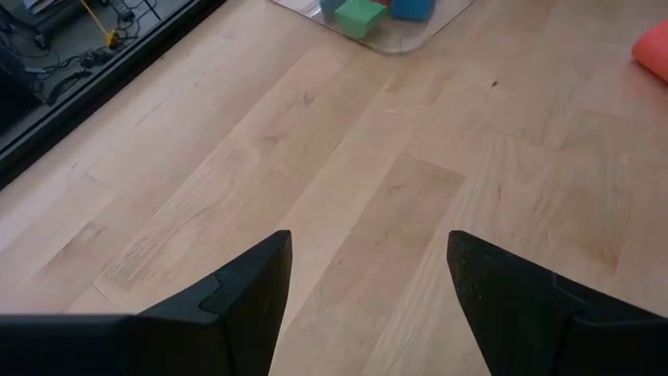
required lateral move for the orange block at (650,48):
right
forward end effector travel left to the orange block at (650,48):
0.16 meters
